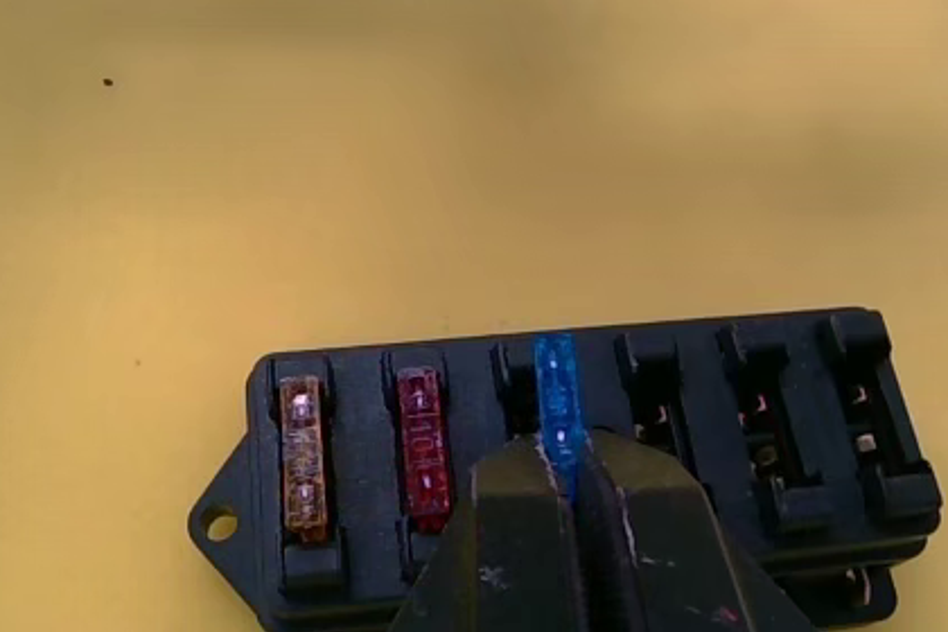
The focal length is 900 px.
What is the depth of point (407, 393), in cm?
11.7
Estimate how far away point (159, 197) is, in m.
0.151
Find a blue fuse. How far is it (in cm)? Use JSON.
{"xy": [554, 382], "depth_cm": 9.9}
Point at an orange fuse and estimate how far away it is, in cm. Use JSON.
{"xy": [305, 454], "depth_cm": 11.3}
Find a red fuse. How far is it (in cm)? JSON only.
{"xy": [420, 445], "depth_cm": 11.4}
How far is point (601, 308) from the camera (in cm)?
15.4
